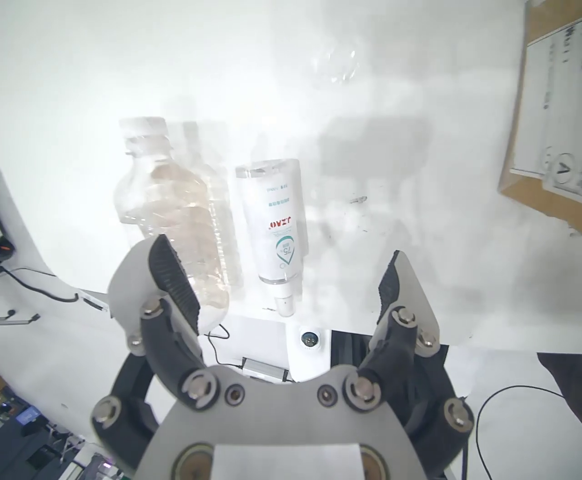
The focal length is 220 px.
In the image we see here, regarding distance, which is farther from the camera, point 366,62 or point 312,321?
point 312,321

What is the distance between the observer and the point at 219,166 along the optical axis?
18.4cm

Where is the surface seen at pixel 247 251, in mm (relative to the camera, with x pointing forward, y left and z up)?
(217, 36, -9)

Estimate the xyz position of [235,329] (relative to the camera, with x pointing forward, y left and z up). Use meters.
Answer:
(1.170, 0.255, -0.472)

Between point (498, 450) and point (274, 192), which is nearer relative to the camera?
point (274, 192)

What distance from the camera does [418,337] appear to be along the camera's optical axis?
3.35 inches

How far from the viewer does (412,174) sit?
155mm

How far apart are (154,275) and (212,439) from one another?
63 millimetres

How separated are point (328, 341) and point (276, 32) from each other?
0.637m

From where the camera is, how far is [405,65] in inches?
5.02

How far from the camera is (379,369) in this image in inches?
2.63

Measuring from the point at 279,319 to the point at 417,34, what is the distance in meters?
0.265

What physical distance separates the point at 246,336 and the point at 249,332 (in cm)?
4.5

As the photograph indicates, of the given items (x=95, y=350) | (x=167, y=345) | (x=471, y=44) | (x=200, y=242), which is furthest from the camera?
(x=95, y=350)

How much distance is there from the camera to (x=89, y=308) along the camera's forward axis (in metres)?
1.402

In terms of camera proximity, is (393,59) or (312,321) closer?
(393,59)

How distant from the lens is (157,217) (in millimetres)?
158

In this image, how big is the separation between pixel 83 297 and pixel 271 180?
169.4 cm

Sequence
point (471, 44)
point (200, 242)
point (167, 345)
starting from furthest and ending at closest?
point (200, 242)
point (471, 44)
point (167, 345)

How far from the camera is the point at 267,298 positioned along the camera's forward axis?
241 millimetres

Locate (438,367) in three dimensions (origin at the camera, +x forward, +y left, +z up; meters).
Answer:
(0.077, -0.058, -0.046)

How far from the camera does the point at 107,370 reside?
5.739 feet

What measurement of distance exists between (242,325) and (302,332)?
2.094 feet
